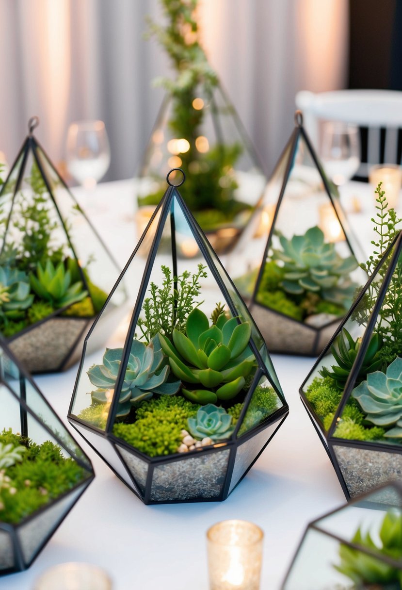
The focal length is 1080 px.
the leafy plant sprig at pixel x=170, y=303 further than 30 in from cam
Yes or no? yes
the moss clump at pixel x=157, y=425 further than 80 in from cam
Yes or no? no
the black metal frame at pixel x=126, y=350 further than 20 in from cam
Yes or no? yes
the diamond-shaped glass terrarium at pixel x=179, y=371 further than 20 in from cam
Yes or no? yes
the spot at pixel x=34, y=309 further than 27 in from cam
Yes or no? yes
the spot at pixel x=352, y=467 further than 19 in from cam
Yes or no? yes
